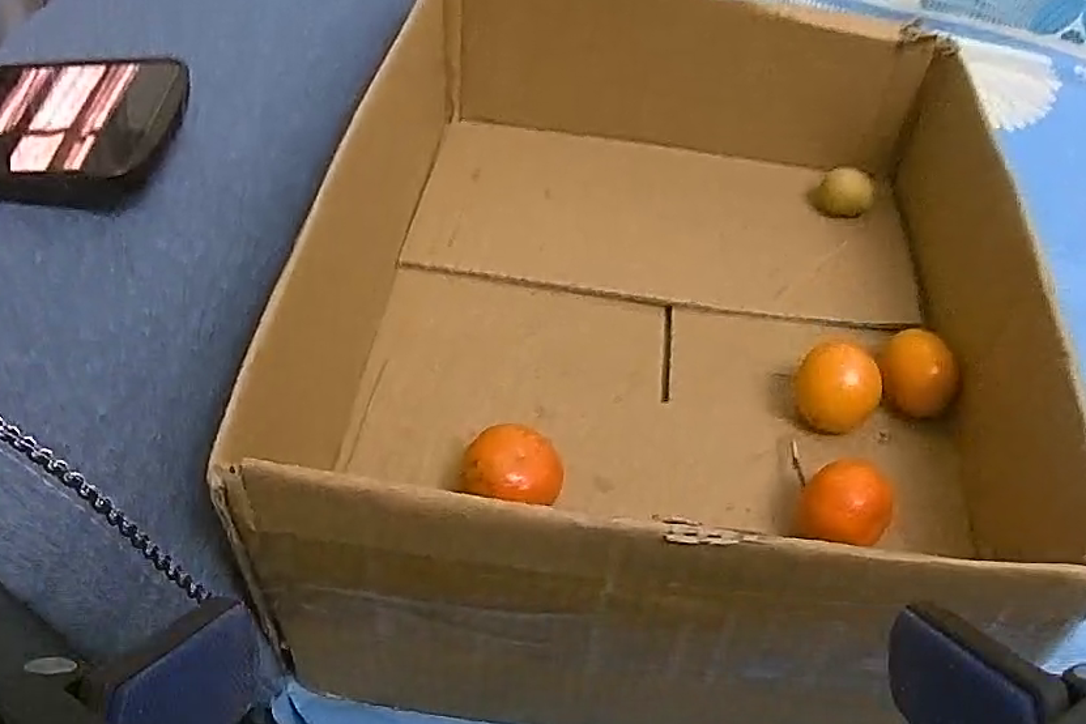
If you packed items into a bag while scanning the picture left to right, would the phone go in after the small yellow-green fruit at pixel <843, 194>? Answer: No.
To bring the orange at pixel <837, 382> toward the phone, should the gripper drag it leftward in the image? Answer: Yes.
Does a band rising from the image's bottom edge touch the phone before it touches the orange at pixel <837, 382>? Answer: No.
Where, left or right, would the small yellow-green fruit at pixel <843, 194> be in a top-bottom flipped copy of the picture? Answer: Right.
